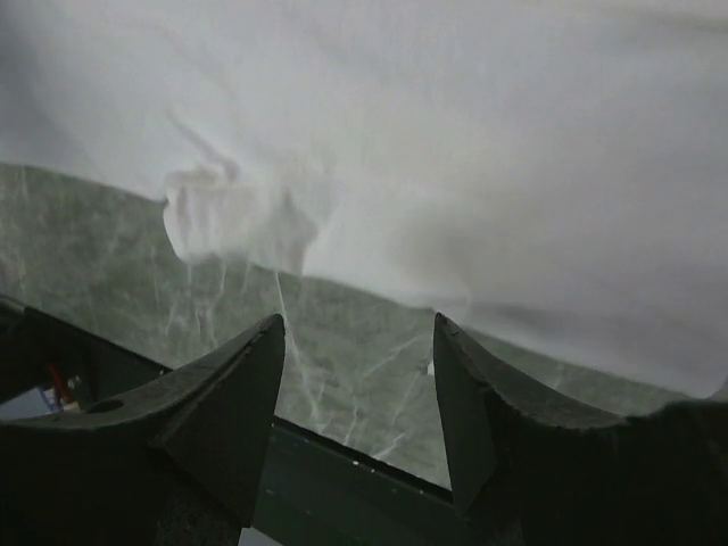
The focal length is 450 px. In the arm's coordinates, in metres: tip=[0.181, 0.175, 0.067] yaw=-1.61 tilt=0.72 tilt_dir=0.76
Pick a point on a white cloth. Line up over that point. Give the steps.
White cloth: pixel (506, 165)
Going straight down, the gripper lands at: (430, 270)
Error right in the picture ~ 0.027 m
Error up in the picture ~ 0.047 m
Picture right, in the arm's axes = (cos(yaw), sin(yaw)) = (cos(-1.61), sin(-1.61)) = (-0.039, -0.999)
Picture up, in the arm's axes = (-sin(yaw), cos(yaw)) = (0.999, -0.039)
Move = error right * picture right + error up * picture up = 0.027 * (-0.039, -0.999) + 0.047 * (0.999, -0.039) = (0.046, -0.029) m
Target = tip + move = (0.181, 0.175) + (0.046, -0.029) = (0.227, 0.146) m
Length of the move = sqrt(0.046**2 + (-0.029)**2) = 0.054 m
Lined up before the move (within 0.02 m)? 0.054 >= 0.02, so no
